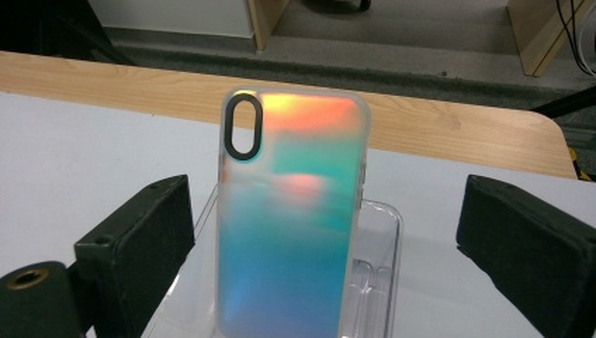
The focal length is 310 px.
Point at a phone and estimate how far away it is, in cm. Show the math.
Position in the image: (293, 180)
Edges: (218, 211), (356, 218)
Size in the image = √((356 − 218)² + (218 − 211)²) = 138 px
Physical size ≈ 7.0 cm
Distance = focal length × physical size / size in the image = 310 × 7.0 / 138 = 15.7 cm
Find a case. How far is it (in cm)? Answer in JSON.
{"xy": [184, 317], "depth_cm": 19.6}
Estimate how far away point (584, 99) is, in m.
0.89
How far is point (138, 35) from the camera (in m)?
1.53
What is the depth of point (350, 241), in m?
0.15
